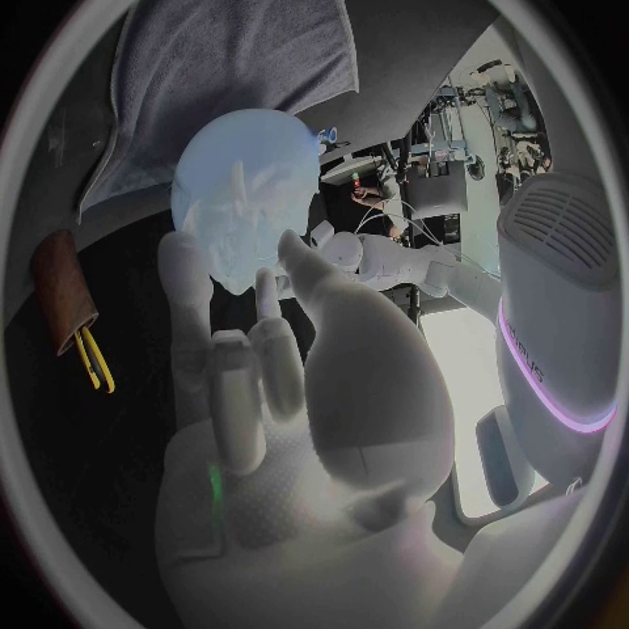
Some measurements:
Q1. Which of these two is further from the camera: the point at (x=468, y=278), the point at (x=202, y=153)?
A1. The point at (x=468, y=278).

Q2. Can you tell how far the point at (x=178, y=177) is from the camera?
A2. About 122 millimetres.

Q3. How far from the point at (x=202, y=153) is the point at (x=468, y=278)?
A3. About 597 millimetres.

